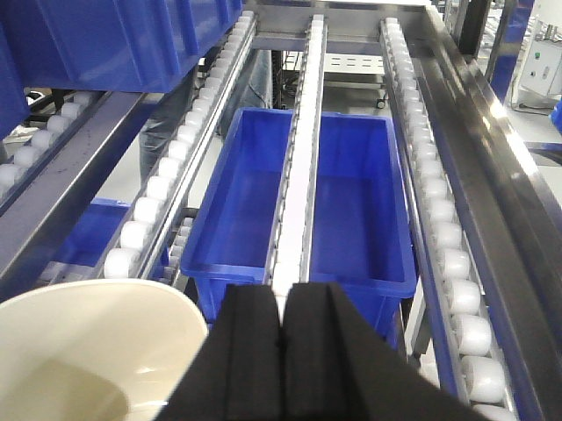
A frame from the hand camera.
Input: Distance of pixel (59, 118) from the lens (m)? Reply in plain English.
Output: The z-distance from the camera to pixel (59, 118) is 0.553 m.
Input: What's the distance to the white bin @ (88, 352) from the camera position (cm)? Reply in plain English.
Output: In camera coordinates, the white bin @ (88, 352) has a depth of 25.5 cm.
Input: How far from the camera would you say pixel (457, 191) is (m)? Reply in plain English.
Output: The distance between the lens and pixel (457, 191) is 0.543 m.
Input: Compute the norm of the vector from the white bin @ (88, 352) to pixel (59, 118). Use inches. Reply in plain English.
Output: The 3D distance between the white bin @ (88, 352) and pixel (59, 118) comes to 15.4 in.
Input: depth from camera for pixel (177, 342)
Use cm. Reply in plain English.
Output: The camera sees pixel (177, 342) at a depth of 25.2 cm.
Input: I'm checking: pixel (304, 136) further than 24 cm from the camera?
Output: Yes
